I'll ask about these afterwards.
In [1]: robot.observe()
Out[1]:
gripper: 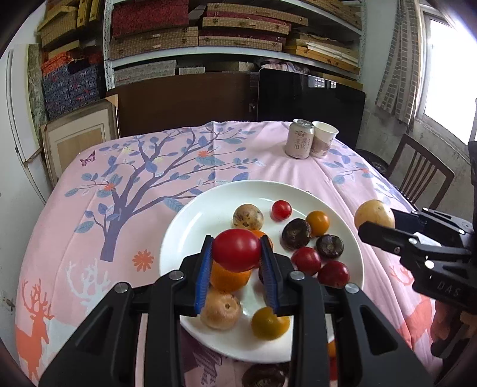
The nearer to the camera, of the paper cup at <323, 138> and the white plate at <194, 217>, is the white plate.
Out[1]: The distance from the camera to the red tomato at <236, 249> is 10.4 cm.
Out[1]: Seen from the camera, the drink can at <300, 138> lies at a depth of 40.5 cm.
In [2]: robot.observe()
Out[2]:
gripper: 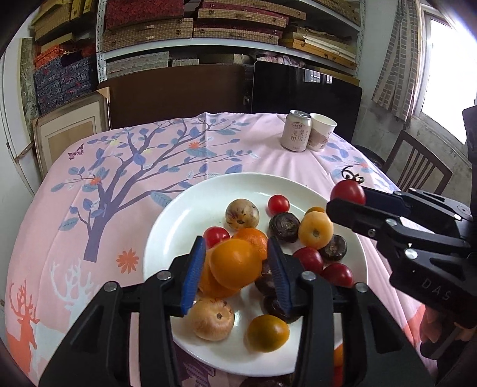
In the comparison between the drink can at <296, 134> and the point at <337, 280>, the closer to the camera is the point at <337, 280>.
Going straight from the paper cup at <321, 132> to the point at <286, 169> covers 14.7 cm.
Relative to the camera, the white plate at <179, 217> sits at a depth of 21.7 cm.
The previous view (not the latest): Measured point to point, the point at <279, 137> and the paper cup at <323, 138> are 14.7 cm apart.
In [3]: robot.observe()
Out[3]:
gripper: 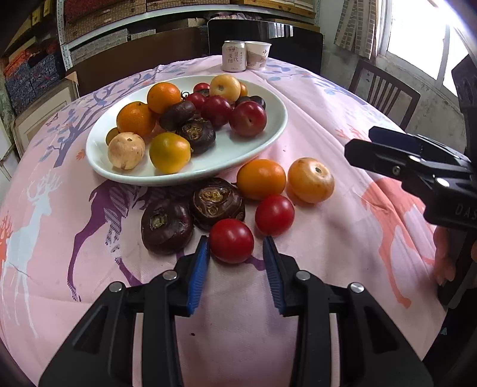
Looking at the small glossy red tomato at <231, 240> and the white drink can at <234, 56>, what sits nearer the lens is the small glossy red tomato.
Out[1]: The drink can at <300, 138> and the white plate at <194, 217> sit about 31.1 cm from each other.
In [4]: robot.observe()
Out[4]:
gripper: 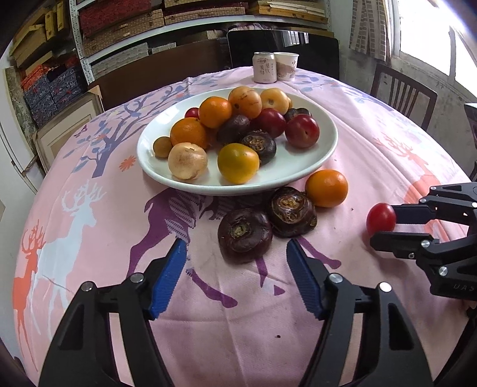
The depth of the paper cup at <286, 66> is 39.9 cm.
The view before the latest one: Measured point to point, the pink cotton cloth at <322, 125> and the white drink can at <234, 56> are 31.6 cm apart.
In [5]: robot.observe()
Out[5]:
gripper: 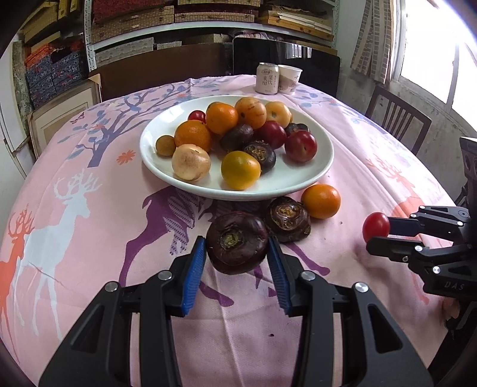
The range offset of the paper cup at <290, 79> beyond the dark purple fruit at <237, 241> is 31.7 cm.
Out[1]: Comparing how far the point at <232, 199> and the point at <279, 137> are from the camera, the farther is the point at <279, 137>.
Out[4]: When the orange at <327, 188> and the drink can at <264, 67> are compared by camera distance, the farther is the drink can.
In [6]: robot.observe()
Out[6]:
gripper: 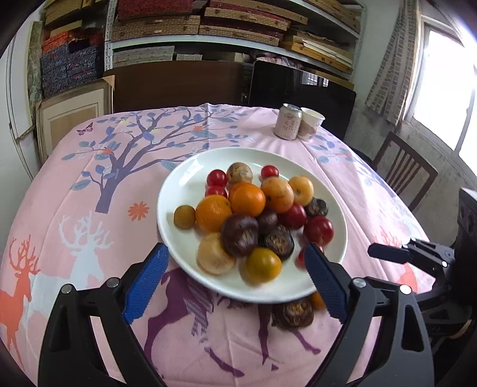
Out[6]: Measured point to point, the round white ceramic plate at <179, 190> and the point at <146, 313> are 16.2 cm apart.
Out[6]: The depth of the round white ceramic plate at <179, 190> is 24.2 cm.
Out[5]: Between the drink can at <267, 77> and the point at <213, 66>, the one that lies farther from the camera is the point at <213, 66>.
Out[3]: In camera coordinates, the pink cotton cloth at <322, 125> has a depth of 23.7 cm.
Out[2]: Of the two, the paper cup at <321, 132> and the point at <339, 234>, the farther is the paper cup at <321, 132>.
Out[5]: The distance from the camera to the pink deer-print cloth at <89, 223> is 15.2 cm.
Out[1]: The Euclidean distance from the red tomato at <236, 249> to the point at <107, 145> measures 55.7 cm.
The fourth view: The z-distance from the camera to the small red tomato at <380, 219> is 11.1 cm.
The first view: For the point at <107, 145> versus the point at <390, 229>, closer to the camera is the point at <390, 229>.
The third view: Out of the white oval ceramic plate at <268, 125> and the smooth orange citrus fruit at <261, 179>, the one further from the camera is the white oval ceramic plate.
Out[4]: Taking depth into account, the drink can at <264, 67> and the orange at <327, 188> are 41.9 cm apart.
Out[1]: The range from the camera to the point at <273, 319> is 13.8 cm.
